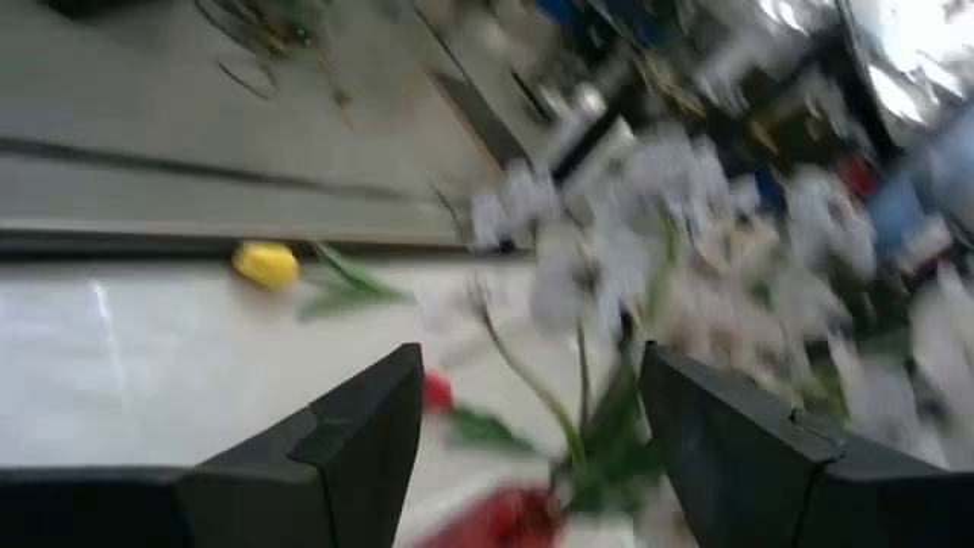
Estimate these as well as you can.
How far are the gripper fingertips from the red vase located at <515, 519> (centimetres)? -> 21.8 cm.
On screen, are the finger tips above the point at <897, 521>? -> Yes.
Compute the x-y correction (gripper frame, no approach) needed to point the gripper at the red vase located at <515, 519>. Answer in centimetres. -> 0.3 cm right and 17.7 cm down.
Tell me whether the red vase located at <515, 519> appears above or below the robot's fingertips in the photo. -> Below.
